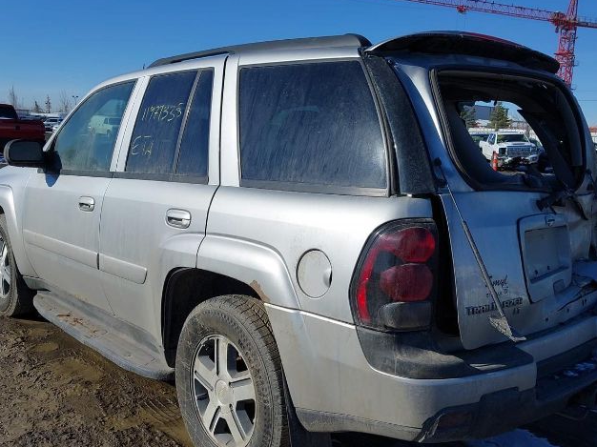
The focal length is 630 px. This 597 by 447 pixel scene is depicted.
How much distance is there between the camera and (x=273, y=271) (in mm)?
2610

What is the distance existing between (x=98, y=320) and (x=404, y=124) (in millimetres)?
2566

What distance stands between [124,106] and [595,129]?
32.2m

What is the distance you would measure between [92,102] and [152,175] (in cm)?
126

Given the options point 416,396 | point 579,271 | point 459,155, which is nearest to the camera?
point 416,396

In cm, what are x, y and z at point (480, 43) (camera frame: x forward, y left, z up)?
(294, -85, 84)

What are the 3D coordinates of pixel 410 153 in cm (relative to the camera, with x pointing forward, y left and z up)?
(248, -44, 27)

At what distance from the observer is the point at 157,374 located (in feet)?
11.2

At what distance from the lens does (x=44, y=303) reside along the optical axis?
4.68m

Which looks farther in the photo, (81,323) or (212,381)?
(81,323)

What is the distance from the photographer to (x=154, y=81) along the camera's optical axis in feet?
12.7

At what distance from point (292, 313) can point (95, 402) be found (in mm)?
1928

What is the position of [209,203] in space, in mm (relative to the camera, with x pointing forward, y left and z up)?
(3058, 431, 96)

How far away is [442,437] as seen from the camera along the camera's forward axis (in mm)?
2335

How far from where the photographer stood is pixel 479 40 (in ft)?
9.57

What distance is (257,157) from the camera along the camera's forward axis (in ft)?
9.85

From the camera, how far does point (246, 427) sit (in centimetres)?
289

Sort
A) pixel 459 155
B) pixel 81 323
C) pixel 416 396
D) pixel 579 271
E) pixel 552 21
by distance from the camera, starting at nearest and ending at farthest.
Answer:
pixel 416 396, pixel 459 155, pixel 579 271, pixel 81 323, pixel 552 21

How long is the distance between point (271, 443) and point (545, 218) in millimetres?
1602

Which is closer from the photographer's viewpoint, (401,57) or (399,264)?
(399,264)

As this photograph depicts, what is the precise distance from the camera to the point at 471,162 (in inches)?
111

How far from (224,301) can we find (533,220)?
145 cm

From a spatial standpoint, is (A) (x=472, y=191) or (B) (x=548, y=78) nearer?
(A) (x=472, y=191)
